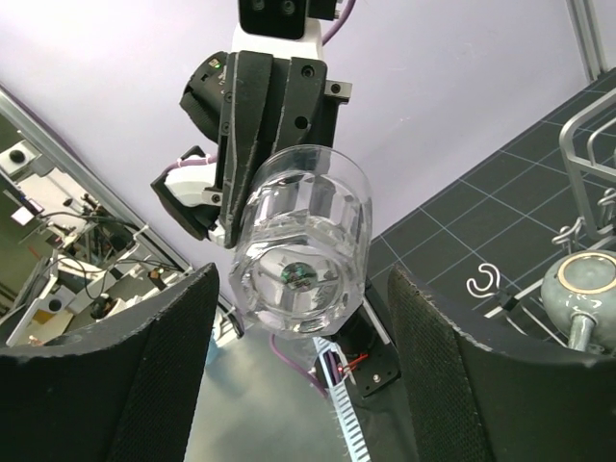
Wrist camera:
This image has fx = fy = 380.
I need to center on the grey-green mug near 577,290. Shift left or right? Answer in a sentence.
To reach the grey-green mug near 577,290, the hand has to go right.
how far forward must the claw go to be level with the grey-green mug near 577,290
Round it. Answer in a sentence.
The approach-axis offset between the TCP and the grey-green mug near 577,290 is 11 centimetres.
